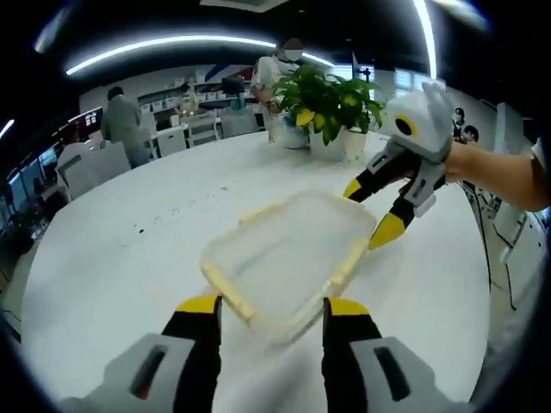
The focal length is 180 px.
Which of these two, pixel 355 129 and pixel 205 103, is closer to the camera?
pixel 355 129

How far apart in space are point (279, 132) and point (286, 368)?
2.409 ft

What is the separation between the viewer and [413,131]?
0.126 metres

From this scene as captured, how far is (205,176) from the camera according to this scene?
476 millimetres

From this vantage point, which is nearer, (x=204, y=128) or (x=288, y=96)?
(x=288, y=96)

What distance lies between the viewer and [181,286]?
0.629 feet

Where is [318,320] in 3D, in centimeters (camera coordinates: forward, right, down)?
(15.7, 4.6, 10.9)

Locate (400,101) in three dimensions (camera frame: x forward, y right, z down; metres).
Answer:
(0.122, 0.128, -0.111)

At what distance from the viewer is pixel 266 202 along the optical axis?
35.1 centimetres

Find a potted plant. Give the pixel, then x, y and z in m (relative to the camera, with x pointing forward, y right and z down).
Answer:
[331, 107], at (0.423, 0.163, -0.290)

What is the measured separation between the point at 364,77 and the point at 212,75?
471.1 cm

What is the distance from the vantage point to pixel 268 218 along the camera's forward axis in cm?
21.8

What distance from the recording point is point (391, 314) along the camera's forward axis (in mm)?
148

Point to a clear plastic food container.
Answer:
[288,254]

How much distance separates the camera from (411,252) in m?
0.220

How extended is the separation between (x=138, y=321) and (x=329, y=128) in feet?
1.858

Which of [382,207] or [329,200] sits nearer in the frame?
[329,200]

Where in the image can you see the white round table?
[103,258]

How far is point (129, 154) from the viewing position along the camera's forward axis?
4.839 ft

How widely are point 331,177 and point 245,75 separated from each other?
6.320 m
